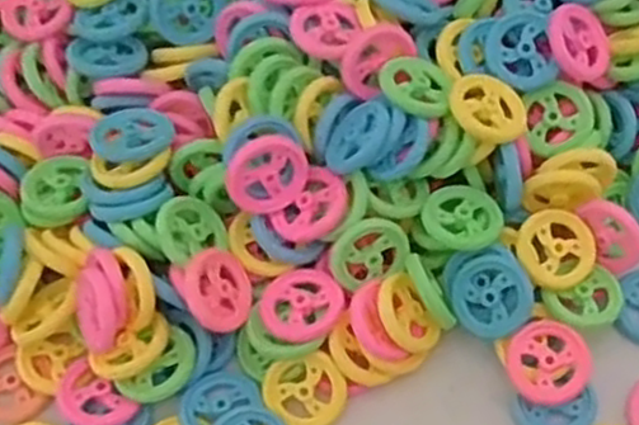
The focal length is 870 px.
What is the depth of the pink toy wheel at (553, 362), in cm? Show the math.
Edge pixels: (503, 362), (592, 362)
True size ≈ 3.2 cm
Size in the image = 592 - 503 = 89 px
Depth = focal length · true size / size in the image = 870 · 3.2 / 89 = 31.3 cm
